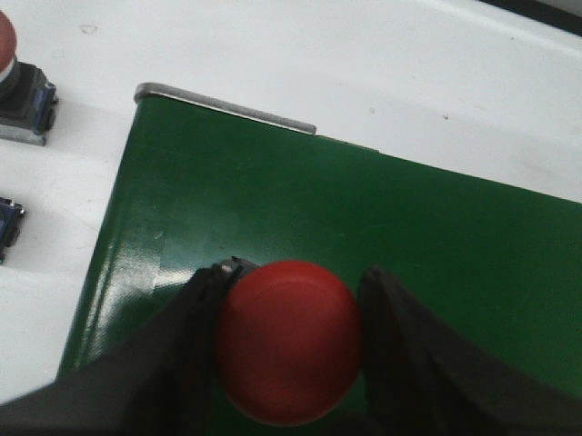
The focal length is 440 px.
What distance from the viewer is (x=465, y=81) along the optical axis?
32.2 cm

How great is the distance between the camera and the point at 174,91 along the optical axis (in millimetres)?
193

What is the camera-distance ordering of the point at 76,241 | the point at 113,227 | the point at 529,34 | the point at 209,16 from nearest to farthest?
the point at 113,227, the point at 76,241, the point at 209,16, the point at 529,34

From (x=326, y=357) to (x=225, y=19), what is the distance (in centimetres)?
24.1

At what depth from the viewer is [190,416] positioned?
3.58 inches

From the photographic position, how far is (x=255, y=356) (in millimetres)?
110

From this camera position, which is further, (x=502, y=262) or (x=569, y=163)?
(x=569, y=163)

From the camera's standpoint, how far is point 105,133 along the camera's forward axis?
0.252 m

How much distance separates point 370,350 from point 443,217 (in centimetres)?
11.5

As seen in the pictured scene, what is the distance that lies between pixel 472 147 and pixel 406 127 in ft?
0.165

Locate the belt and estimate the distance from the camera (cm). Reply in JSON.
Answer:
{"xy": [436, 244], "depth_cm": 20.6}

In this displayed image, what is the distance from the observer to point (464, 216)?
0.699 feet

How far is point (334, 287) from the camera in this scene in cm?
11.7

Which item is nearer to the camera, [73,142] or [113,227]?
[113,227]

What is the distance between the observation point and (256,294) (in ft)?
0.374

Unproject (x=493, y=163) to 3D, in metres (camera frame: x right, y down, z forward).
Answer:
(0.139, -0.023, 0.310)

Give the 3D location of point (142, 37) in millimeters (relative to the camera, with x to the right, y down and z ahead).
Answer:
(-90, -97, 271)

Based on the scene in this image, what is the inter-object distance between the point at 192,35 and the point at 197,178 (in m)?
0.133
